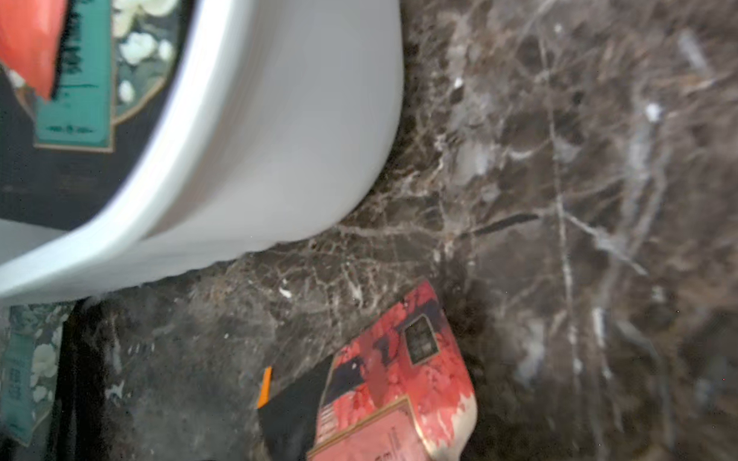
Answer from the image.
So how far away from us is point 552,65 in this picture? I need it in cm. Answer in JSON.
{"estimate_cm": 9.7}

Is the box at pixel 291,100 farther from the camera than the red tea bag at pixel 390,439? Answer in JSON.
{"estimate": false}

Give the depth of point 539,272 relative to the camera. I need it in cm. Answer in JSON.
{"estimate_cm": 9.4}

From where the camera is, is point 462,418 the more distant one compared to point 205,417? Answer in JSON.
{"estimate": false}

